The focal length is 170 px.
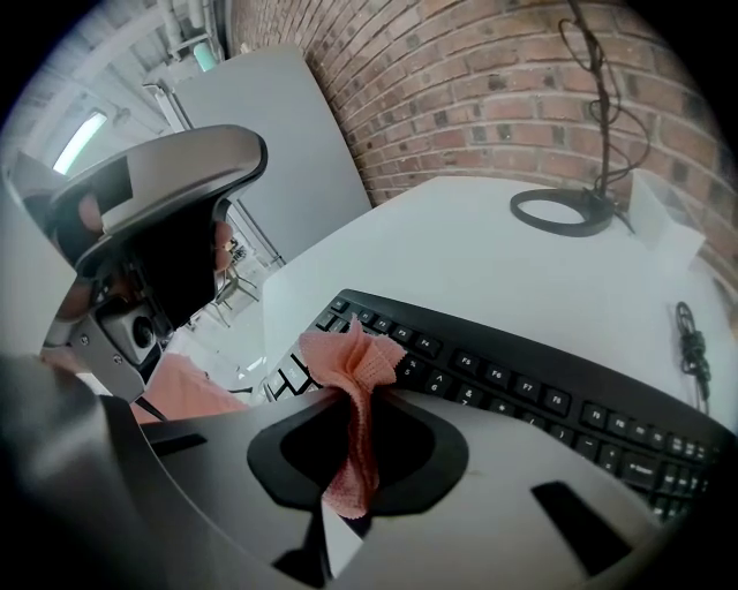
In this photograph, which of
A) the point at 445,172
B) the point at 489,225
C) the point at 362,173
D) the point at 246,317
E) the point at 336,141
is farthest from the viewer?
the point at 246,317

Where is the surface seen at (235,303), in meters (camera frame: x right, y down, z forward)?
(-2.037, 0.079, 2.381)

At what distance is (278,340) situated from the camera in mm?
231

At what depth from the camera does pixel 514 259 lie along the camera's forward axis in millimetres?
161

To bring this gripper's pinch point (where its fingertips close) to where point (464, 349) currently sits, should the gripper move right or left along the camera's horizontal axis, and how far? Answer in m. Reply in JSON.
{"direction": "right", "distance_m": 0.076}

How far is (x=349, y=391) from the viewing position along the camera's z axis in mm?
95

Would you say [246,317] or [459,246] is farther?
[246,317]

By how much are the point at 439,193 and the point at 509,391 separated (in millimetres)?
428

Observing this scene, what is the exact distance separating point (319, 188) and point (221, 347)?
221.5cm

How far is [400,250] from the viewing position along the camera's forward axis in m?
0.257

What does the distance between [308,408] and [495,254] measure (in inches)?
9.35

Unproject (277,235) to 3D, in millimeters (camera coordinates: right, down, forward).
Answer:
(-345, -247, 620)

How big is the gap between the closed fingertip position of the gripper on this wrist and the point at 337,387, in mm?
13

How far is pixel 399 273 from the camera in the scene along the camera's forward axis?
0.223 metres

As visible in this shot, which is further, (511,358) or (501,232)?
(501,232)

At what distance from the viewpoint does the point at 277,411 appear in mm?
67

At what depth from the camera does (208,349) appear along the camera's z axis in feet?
6.081

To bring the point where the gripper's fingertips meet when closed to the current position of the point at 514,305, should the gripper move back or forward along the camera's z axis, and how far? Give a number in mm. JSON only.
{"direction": "forward", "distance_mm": 24}

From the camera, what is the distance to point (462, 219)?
25.2cm

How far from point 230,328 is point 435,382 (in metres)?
2.622

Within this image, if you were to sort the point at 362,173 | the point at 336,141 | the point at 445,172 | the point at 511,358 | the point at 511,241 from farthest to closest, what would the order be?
the point at 362,173 → the point at 336,141 → the point at 445,172 → the point at 511,241 → the point at 511,358

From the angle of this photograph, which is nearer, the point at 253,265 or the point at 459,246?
the point at 459,246

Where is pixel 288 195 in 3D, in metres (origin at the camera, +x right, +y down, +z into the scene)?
(-0.290, -0.393, 0.575)

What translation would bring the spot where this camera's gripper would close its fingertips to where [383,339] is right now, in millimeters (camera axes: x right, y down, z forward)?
(19, -27, 4)

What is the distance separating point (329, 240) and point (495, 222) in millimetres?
348

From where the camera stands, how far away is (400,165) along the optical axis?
0.551 meters

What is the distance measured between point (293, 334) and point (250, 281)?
2973 mm
